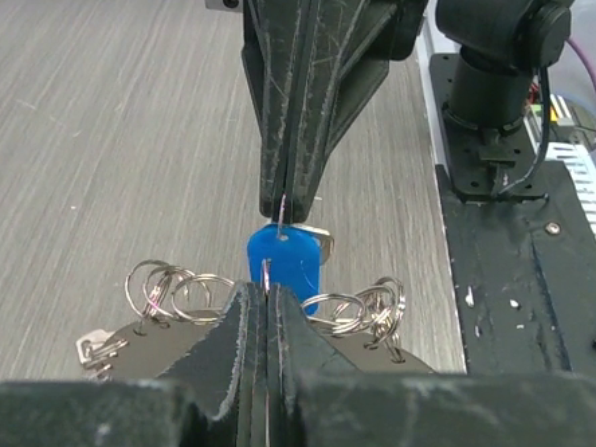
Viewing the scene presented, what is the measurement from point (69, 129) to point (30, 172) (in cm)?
6.0

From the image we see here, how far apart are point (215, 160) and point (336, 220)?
121 millimetres

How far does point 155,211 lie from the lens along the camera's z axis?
0.407 m

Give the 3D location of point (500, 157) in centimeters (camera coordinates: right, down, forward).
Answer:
(15.9, -5.2, 42.2)

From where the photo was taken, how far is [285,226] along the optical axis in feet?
0.481

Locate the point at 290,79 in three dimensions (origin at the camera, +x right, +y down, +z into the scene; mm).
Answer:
(-2, -37, 136)

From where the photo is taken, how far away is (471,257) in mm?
374

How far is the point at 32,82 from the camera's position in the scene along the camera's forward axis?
529 mm

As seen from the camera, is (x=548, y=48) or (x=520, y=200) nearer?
(x=548, y=48)

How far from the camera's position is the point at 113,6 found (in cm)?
63.7

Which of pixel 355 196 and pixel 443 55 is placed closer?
pixel 355 196

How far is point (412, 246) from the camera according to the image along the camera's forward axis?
382 mm

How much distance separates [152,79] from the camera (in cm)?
52.8

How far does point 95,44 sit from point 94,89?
89 mm

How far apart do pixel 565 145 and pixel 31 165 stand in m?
0.455

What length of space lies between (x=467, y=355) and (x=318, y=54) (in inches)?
9.68

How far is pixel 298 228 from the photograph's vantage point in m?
0.149

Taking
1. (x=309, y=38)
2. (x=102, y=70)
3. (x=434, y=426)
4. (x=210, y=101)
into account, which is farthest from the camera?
(x=102, y=70)

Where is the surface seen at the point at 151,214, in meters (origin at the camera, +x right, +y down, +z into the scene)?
(-0.114, -0.007, 0.404)

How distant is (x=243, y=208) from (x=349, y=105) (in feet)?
0.799

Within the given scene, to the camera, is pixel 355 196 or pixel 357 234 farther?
pixel 355 196

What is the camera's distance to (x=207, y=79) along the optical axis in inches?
20.74

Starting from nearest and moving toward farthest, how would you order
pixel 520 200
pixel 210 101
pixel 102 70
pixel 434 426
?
pixel 434 426
pixel 520 200
pixel 210 101
pixel 102 70
